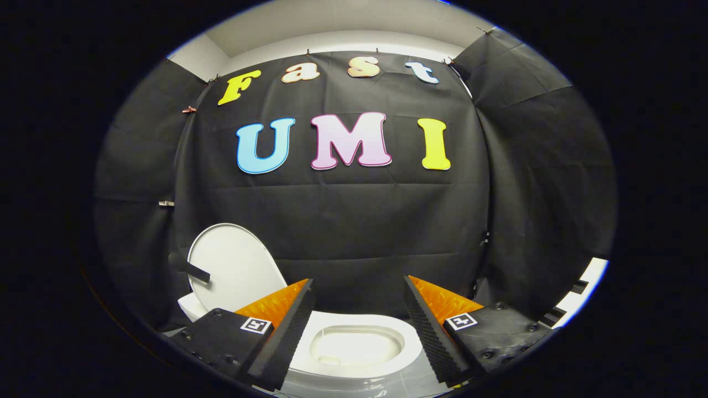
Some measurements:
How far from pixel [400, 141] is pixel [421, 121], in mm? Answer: About 188 millimeters.
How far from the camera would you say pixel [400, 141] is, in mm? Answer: About 795 millimeters.
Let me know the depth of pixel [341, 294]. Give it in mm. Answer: About 786 millimeters.
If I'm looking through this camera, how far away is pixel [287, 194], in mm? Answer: About 767 millimeters.
